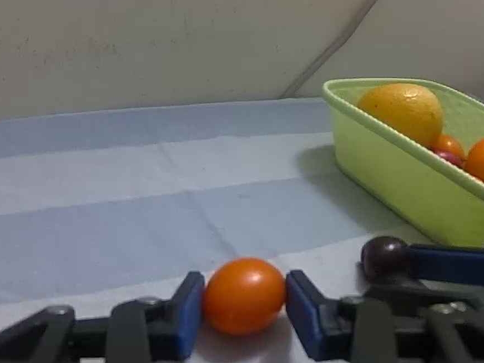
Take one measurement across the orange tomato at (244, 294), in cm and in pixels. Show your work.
Real size ≈ 2.9 cm
Edge pixels: (244, 257), (244, 334)
Size in pixels = 334 - 257 = 77 px
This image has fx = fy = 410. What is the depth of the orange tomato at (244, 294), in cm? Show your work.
Distance from the camera = focal length * real size / size in pixels = 410 * 2.9 / 77 = 15.4 cm
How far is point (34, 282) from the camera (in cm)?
15.6
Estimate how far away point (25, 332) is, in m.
0.083
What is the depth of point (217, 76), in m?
0.351
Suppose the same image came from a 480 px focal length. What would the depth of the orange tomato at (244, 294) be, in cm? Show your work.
Distance from the camera = focal length * real size / size in pixels = 480 * 2.9 / 77 = 18.1 cm
